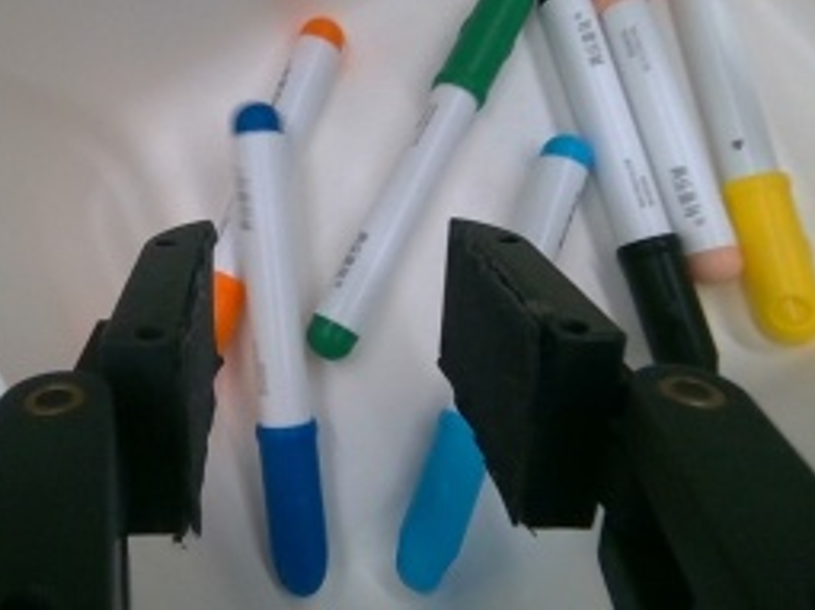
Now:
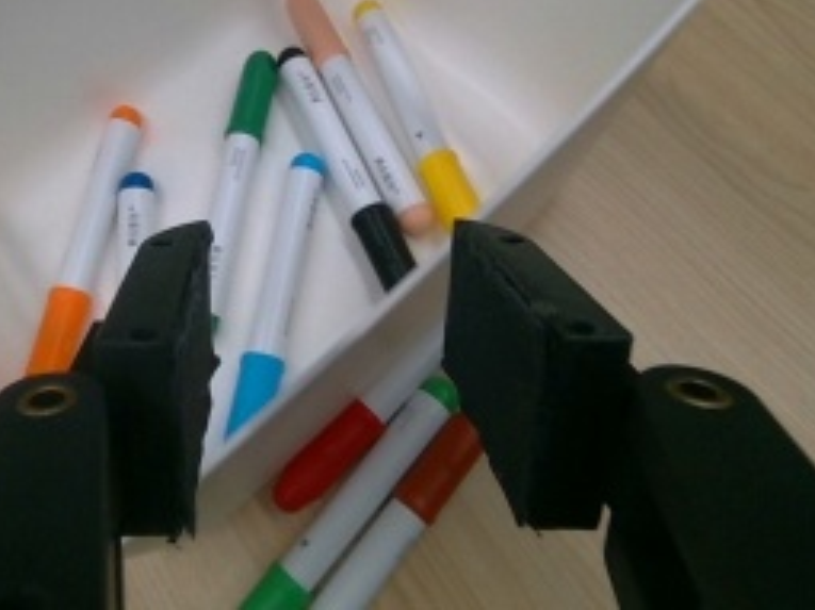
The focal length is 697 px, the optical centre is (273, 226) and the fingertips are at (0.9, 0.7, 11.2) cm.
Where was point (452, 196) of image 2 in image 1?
[776, 244]
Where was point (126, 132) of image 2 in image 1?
[323, 55]
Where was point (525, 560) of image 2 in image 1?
out of view
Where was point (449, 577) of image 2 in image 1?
out of view
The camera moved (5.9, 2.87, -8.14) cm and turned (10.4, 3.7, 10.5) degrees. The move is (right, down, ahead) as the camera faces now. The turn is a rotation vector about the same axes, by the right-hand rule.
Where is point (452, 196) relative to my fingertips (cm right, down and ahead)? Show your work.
Same point in image 1: (776, 244)
Lens distortion: small
Corrected for the turn = (776, 244) rotated by (-10.4, -3.7, -10.5) degrees = (721, 282)
Shift in x = 721 - 452 = 269 px
Pixels from centre = 721 - 273 = 448 px
Depth = (focal length * move right - pixels from centre * move ahead) / shift = (697 * 5.9 - 448 * (-8.14)) / 269 = (4112.3 - (-3646.72)) / 269 = 7759.02 / 269 = 28.8 cm
Right of the camera = (x - centre x) * depth / focal length = (452 - 273) * 28.8 / 697 = 7.4 cm
Down from the camera = (y - centre y) * depth / focal length = (196 - 226) * 28.8 / 697 = -1.2 cm
From the fingertips = (right, down, depth) - fingertips = (7.4, -1.2, 28.8) - (0.9, 0.7, 11.2) = (6.5, -1.9, 17.6) cm
Would the fingertips close on that exact spot? no
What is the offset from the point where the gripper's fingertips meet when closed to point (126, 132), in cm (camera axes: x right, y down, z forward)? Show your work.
Same point in image 1: (323, 55)
Lens distortion: small
Corrected for the turn = (323, 55) rotated by (-10.4, -3.7, -10.5) degrees = (258, 182)
Shift in x = 258 - 126 = 132 px
Pixels from centre = 258 - 273 = -15 px
Depth = (focal length * move right - pixels from centre * move ahead) / shift = (697 * 5.9 - (-15) * (-8.14)) / 132 = (4112.3 - 122.1) / 132 = 3990.2 / 132 = 30.2 cm
Right of the camera = (x - centre x) * depth / focal length = (126 - 273) * 30.2 / 697 = -6.4 cm
Down from the camera = (y - centre y) * depth / focal length = (132 - 226) * 30.2 / 697 = -4.1 cm
From the fingertips = (right, down, depth) - fingertips = (-6.4, -4.1, 30.2) - (0.9, 0.7, 11.2) = (-7.3, -4.8, 19.0) cm
Would the fingertips close on that exact spot? no
